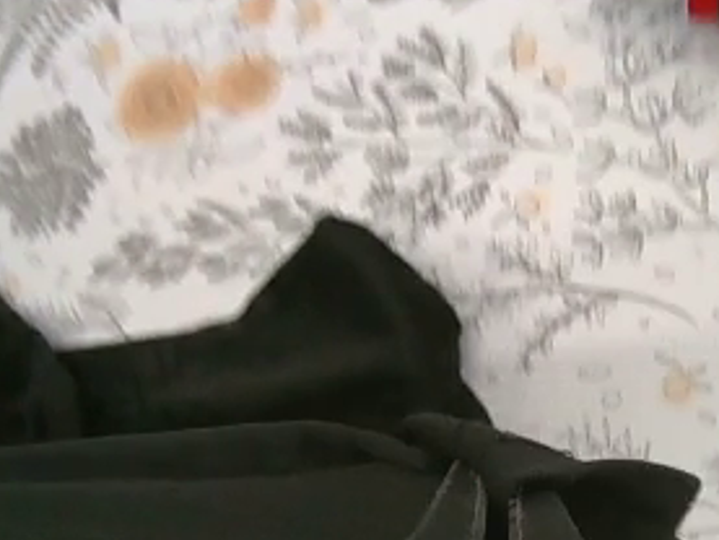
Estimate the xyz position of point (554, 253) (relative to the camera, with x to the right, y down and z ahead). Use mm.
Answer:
(71, -6, 366)

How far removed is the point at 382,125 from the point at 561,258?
9.6cm

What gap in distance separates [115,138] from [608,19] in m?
0.216

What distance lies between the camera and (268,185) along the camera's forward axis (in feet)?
1.392

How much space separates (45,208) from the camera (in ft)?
1.518

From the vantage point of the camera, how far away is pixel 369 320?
350mm

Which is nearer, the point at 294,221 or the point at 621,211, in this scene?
the point at 621,211

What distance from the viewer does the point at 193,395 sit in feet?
1.222

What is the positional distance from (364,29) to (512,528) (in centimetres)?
34.9

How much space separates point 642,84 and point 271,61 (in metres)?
0.159

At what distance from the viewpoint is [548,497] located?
0.122 meters

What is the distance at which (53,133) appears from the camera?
47.8 cm

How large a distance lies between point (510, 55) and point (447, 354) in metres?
0.130

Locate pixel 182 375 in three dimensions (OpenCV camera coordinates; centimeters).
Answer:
(-6.3, 3.9, 38.3)

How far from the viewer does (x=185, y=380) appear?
381 millimetres

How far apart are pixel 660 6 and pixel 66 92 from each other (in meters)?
0.264

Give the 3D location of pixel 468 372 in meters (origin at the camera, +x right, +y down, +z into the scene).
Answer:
(0.039, 0.037, 0.361)

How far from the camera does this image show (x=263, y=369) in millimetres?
366

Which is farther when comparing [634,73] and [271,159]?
[271,159]

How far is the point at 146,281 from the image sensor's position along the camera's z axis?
429 millimetres
